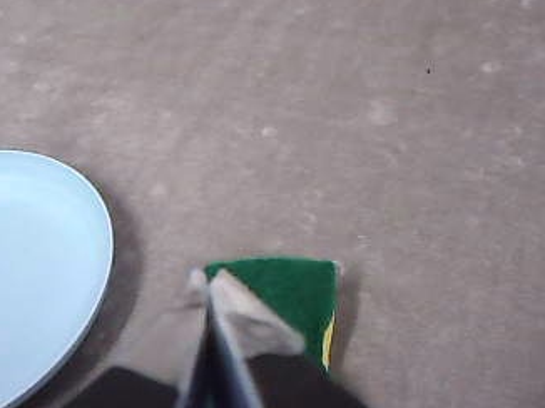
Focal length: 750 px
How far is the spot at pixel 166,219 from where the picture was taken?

about 45.7 cm

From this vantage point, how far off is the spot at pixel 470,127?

about 48.6 cm

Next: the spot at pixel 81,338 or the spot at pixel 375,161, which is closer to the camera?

the spot at pixel 81,338

